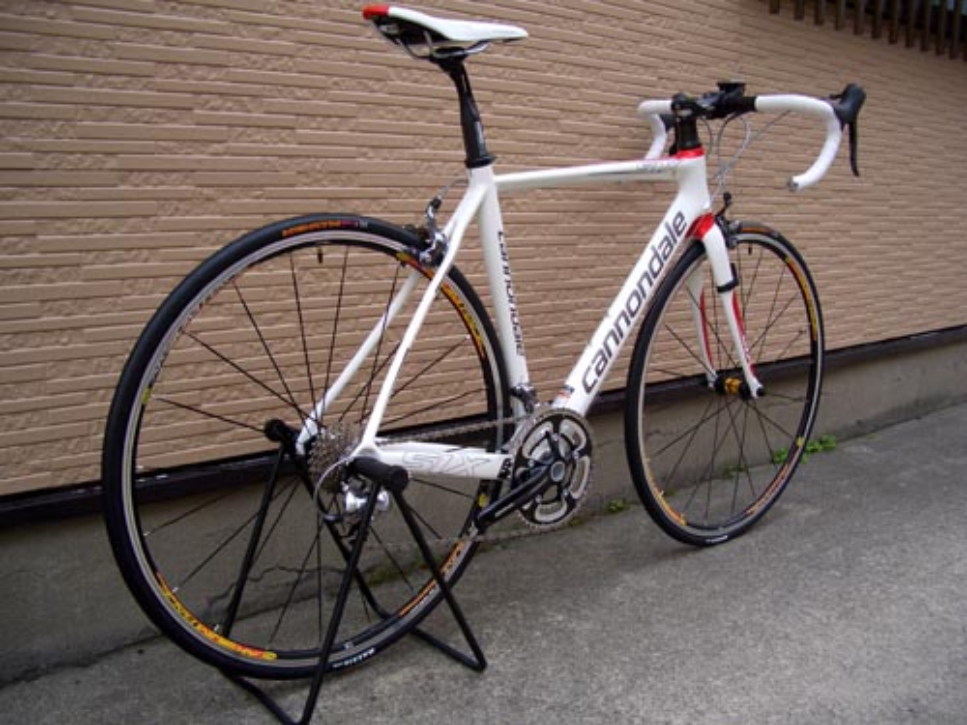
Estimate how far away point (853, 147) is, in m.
1.817
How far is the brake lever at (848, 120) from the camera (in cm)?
180.7
